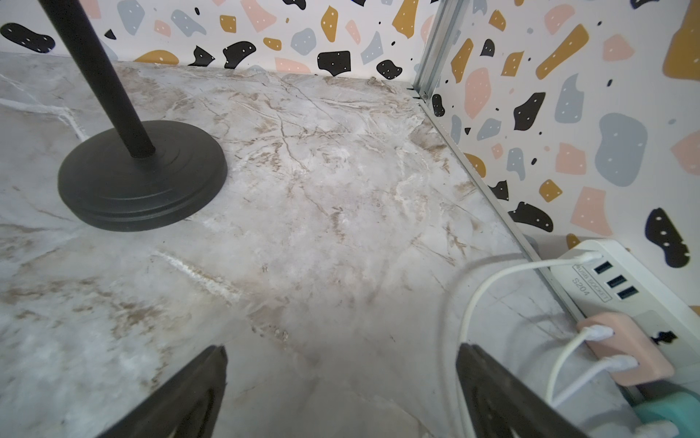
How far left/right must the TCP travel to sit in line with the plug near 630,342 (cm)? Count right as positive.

19.2

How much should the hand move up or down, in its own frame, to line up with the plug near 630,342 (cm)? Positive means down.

5.7

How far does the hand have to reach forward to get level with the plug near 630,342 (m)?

0.052

